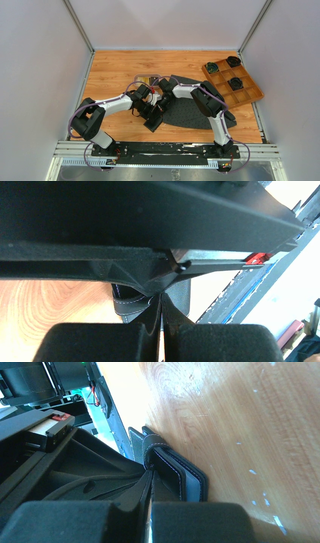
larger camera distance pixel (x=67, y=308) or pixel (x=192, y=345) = pixel (x=67, y=308)
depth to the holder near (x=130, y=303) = 13 cm
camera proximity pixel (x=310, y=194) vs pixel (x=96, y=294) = pixel (x=96, y=294)
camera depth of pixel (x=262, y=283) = 28 cm
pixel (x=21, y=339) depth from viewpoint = 12 cm
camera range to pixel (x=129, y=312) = 14 cm
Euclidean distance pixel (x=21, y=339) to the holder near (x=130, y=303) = 9 cm
